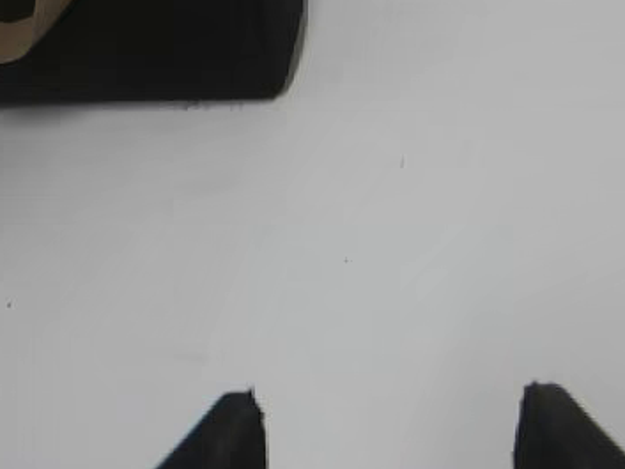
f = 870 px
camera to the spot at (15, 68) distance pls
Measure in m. 0.453 meters.
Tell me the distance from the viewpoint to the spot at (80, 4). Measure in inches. 17.0 inches.
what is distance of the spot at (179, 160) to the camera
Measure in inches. 17.7 inches.
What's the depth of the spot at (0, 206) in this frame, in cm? 44.0 centimeters.
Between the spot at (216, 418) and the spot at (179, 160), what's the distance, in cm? 35.1 centimeters.
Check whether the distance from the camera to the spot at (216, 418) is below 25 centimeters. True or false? True.
